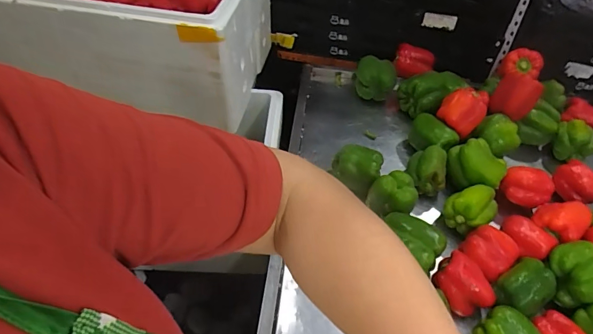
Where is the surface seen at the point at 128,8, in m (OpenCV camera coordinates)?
(-0.273, -0.260, 0.673)

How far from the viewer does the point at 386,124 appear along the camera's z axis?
941mm

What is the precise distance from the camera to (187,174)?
242 mm

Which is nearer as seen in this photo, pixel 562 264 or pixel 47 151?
pixel 47 151

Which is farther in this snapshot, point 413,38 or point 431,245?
point 413,38

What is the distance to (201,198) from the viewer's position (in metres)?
0.246

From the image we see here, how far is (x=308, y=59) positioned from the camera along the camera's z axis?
3.691 feet

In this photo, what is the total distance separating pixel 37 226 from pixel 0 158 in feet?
0.113

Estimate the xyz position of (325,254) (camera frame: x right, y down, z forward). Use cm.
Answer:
(2.1, 6.1, 27.5)

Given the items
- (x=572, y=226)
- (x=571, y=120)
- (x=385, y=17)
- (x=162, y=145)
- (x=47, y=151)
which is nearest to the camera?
(x=47, y=151)

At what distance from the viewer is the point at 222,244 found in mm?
282

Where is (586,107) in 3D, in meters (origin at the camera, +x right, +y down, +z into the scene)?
(0.667, -0.136, 0.865)

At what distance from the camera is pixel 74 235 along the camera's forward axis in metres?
0.210

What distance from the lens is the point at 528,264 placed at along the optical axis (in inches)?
24.09

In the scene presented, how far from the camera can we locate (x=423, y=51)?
3.179 ft

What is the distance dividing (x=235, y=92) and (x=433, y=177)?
16.64 inches

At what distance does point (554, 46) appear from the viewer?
3.007 feet

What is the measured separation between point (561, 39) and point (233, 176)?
0.978 meters

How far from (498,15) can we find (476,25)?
2.06 inches

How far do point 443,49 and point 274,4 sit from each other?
0.452 m

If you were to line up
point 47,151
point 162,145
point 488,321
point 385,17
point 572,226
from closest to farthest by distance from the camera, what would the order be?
point 47,151, point 162,145, point 488,321, point 572,226, point 385,17

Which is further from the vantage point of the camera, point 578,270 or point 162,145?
point 578,270
